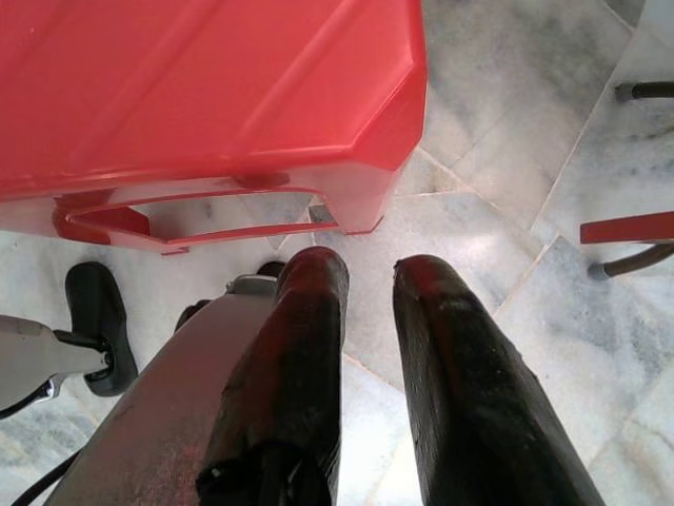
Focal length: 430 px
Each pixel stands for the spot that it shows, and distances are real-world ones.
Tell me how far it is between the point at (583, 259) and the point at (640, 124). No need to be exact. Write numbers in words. twenty-two centimetres
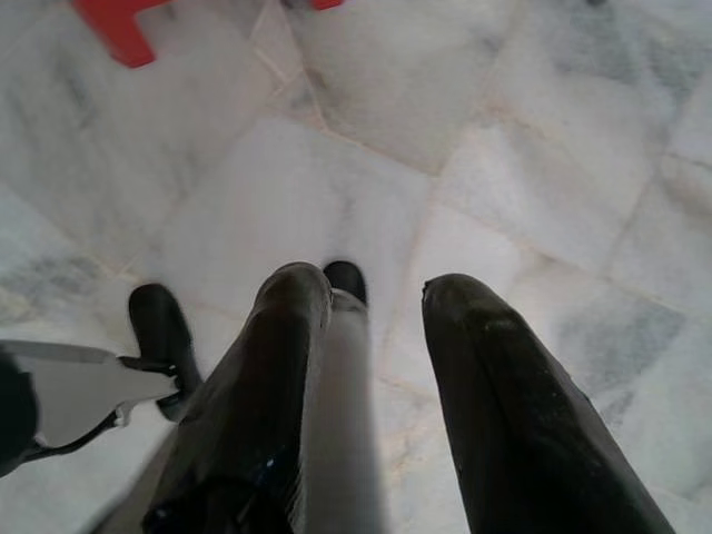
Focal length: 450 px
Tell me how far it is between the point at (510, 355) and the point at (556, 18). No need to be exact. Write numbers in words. seventy centimetres
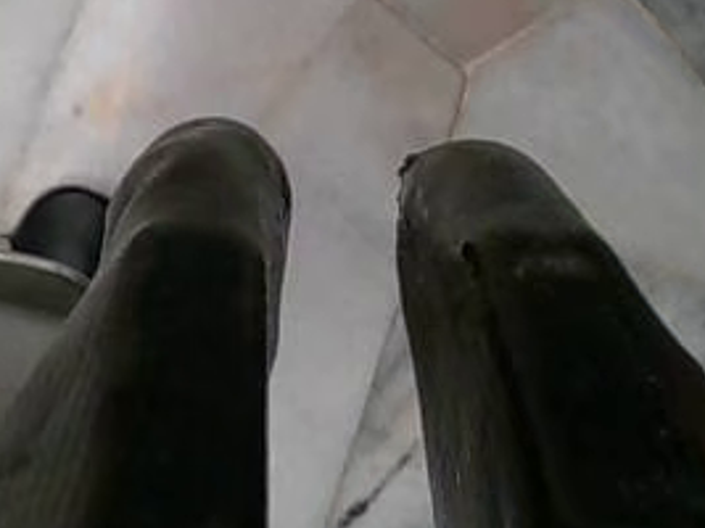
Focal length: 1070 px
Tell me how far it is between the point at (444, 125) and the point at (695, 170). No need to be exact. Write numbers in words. seventeen centimetres
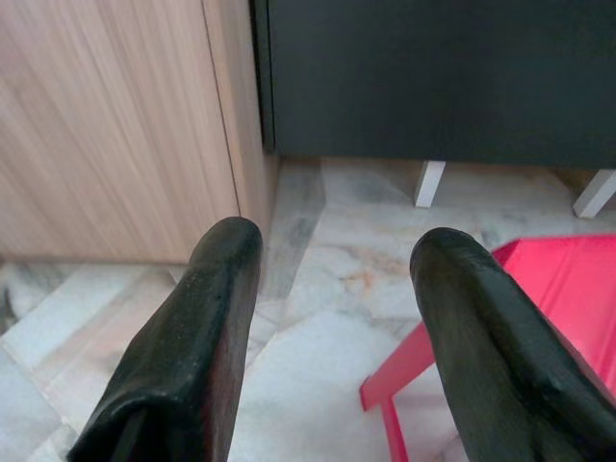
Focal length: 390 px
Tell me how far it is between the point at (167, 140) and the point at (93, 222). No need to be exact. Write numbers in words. twenty-five centimetres
